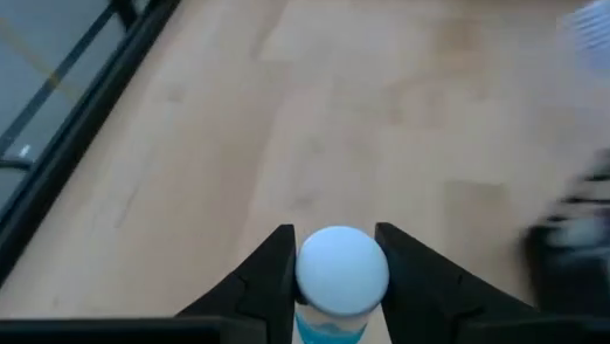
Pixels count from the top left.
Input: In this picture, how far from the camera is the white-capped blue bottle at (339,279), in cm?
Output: 8.5
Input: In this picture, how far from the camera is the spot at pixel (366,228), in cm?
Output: 26.5
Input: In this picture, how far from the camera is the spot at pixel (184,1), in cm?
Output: 44.4
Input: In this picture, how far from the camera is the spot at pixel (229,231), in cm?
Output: 26.9
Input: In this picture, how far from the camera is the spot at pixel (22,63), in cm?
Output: 178.7
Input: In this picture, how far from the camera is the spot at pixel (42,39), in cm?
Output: 189.9
